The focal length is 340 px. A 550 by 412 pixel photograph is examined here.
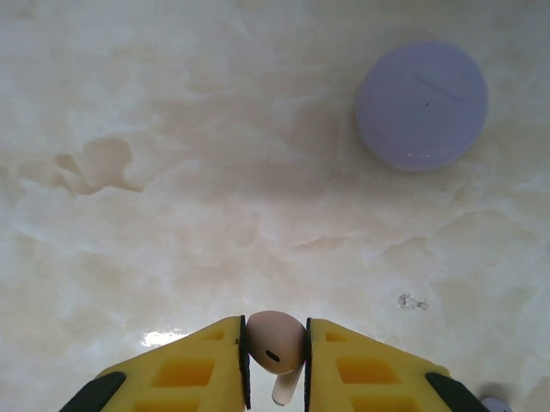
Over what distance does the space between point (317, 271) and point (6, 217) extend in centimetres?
16.0

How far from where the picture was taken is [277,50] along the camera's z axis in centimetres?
14.7

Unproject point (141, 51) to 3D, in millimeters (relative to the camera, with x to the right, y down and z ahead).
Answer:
(-61, -72, 153)

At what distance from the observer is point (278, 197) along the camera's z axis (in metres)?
0.156

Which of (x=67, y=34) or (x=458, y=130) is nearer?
(x=458, y=130)

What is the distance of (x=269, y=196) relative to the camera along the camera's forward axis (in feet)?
0.513

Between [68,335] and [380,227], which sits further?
[68,335]

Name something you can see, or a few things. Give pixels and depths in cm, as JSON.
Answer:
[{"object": "pink earbud", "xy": [273, 339], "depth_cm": 8.2}]

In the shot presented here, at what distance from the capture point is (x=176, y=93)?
0.505ft

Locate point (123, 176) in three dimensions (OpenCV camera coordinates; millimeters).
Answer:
(-73, -16, 162)

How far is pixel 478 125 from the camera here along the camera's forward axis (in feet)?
0.416

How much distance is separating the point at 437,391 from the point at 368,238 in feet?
0.331

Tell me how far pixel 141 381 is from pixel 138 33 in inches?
5.86

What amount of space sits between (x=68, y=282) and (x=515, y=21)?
23.7 centimetres

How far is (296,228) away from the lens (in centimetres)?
15.7

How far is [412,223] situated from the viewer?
0.152 m

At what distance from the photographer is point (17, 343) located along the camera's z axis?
180 mm

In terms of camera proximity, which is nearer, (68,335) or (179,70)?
(179,70)
